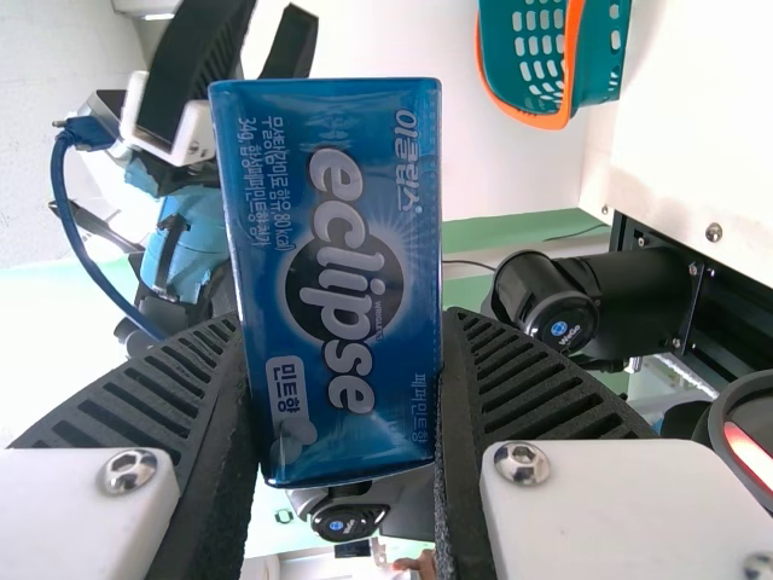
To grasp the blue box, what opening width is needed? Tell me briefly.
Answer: My estimate is 4 cm.
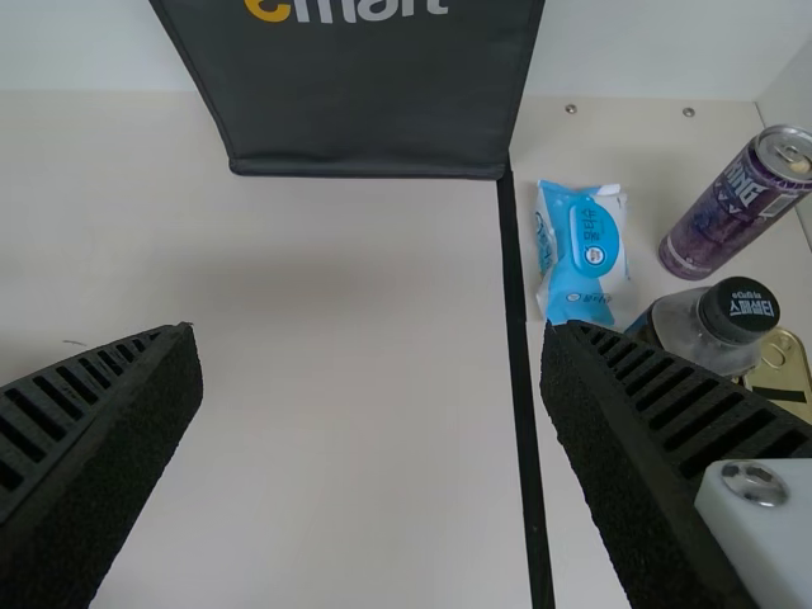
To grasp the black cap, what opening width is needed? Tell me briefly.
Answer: My estimate is 4 cm.
